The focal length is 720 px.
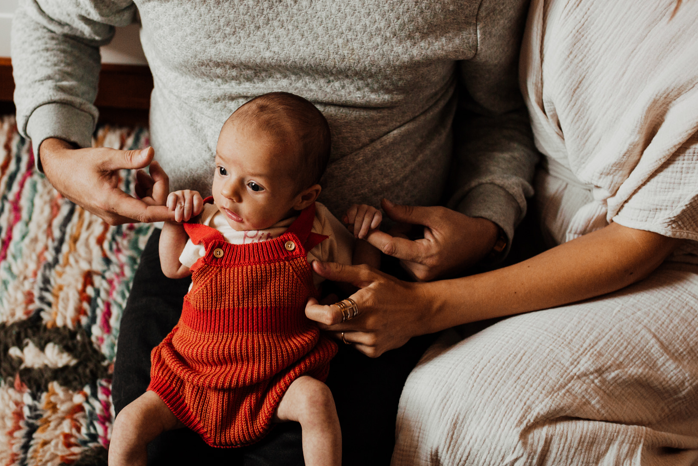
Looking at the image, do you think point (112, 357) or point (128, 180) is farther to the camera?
point (128, 180)

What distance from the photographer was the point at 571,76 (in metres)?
0.92

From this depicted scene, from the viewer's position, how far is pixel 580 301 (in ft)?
3.12

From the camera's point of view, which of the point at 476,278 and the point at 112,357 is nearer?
the point at 476,278

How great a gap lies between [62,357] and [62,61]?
504mm

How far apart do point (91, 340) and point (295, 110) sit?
640mm

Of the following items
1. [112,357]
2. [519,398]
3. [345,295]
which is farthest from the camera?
[112,357]

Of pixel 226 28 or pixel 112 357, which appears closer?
pixel 226 28

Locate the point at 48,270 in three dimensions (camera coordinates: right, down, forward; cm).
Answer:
(-57, 7, 132)

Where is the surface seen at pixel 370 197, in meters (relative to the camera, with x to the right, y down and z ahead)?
(0.03, -0.05, 1.01)

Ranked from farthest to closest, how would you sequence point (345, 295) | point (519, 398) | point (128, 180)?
point (128, 180), point (345, 295), point (519, 398)

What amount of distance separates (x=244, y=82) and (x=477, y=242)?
0.38 meters

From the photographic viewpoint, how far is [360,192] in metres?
1.00

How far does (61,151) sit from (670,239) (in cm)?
80

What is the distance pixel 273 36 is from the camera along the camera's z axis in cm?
91

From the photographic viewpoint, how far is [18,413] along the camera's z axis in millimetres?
1128

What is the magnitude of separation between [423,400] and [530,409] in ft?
0.42

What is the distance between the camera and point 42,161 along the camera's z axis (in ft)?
3.23

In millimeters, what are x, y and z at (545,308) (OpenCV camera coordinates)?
(253, 98, 945)

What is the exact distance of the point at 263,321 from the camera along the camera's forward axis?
2.85ft

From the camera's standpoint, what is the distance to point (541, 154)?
3.67 ft

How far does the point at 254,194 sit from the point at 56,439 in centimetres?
58

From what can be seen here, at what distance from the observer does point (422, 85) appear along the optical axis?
969mm
